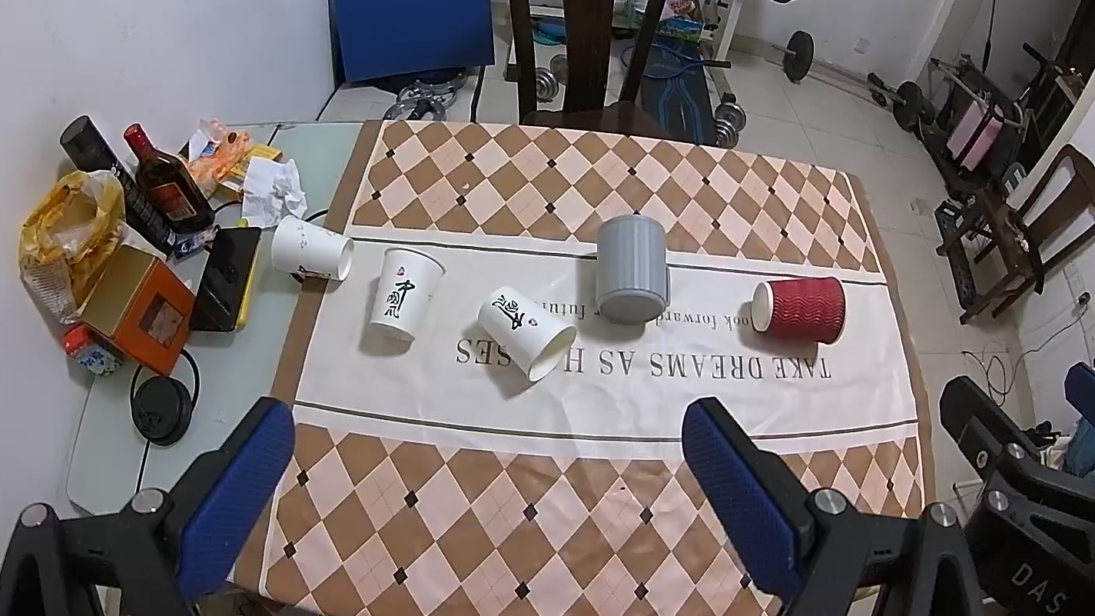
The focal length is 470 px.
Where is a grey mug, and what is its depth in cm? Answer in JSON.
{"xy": [630, 279], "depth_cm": 48.3}
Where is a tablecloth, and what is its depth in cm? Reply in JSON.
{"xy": [635, 509], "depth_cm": 41.9}
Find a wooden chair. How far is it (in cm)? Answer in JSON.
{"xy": [589, 17], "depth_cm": 103.1}
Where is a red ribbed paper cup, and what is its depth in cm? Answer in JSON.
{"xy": [800, 308], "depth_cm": 46.5}
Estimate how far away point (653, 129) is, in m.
1.21
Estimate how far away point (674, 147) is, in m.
0.69
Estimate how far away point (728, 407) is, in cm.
47.2
